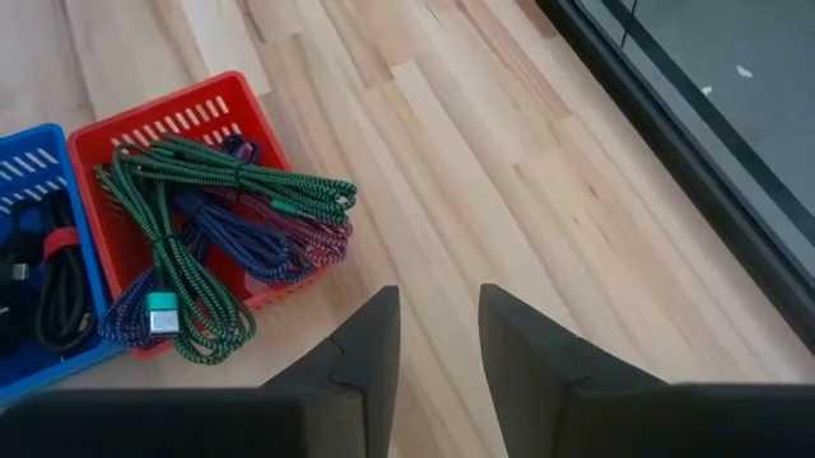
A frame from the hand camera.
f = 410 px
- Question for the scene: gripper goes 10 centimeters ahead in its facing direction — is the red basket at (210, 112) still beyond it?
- yep
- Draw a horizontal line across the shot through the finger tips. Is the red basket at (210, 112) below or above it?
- above
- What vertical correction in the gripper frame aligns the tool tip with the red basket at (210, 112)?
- 1.3 inches up
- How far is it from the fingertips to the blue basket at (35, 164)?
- 11.7 inches
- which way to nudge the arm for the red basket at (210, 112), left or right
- left
